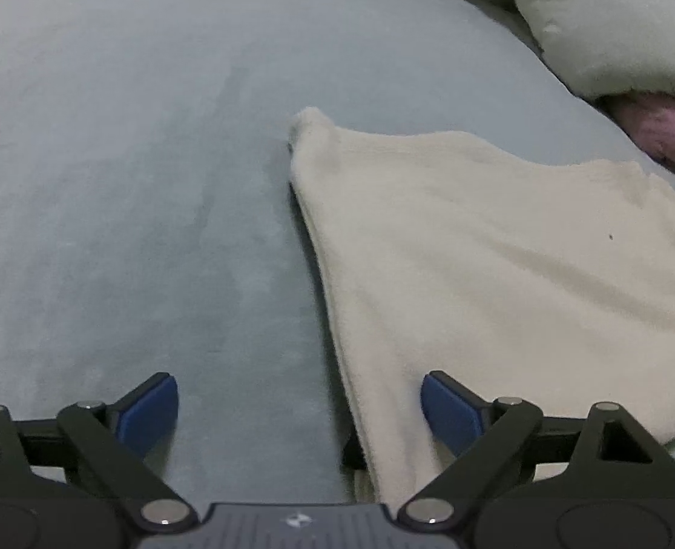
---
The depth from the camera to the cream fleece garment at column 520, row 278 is 214 mm.
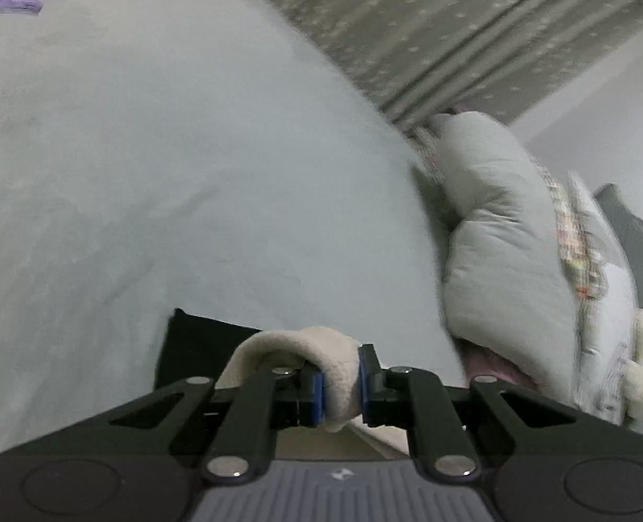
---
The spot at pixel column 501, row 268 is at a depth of 624 mm.
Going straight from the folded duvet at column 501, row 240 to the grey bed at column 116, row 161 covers 625 mm.
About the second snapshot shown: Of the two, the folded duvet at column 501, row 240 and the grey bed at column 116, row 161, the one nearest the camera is the grey bed.
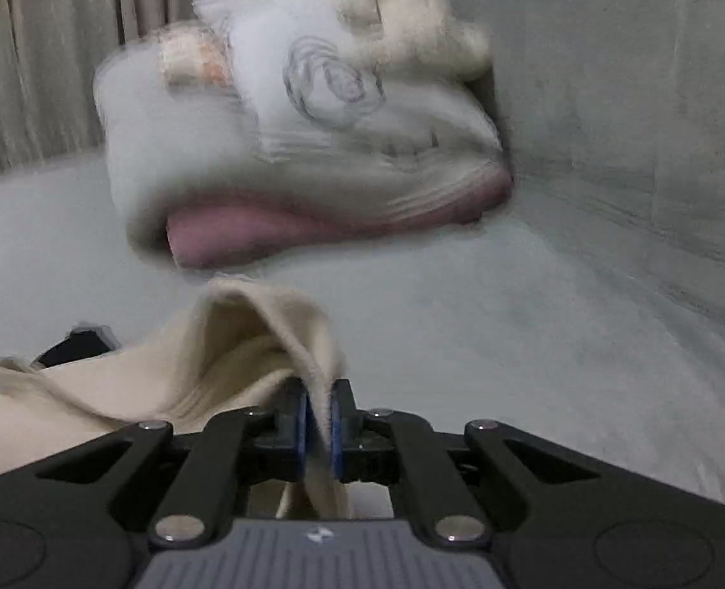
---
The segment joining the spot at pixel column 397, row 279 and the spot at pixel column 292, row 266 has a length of 137 mm.
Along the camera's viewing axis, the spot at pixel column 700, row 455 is 297 mm out.
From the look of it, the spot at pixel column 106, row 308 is 539 mm from the camera.
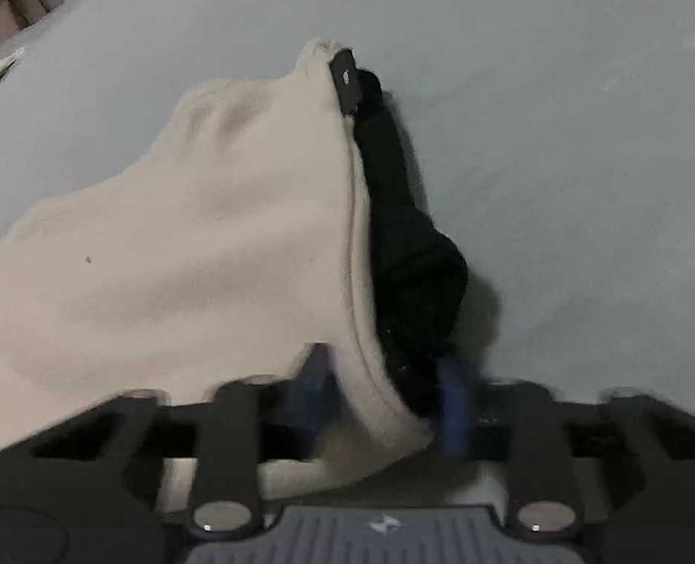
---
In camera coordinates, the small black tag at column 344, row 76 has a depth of 214 mm.
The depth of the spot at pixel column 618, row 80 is 190 mm.
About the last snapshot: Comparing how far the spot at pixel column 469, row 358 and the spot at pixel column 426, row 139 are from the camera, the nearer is the spot at pixel column 469, row 358.
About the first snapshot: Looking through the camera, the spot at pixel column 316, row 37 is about 408 mm away.
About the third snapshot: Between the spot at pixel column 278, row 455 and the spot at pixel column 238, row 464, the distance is 12 mm.
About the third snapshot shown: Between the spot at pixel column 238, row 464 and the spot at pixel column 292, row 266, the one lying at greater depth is the spot at pixel column 292, row 266.
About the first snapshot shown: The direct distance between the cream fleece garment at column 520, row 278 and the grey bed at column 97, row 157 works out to 237 mm.
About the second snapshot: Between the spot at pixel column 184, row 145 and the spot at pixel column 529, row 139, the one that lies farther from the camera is the spot at pixel column 529, row 139.
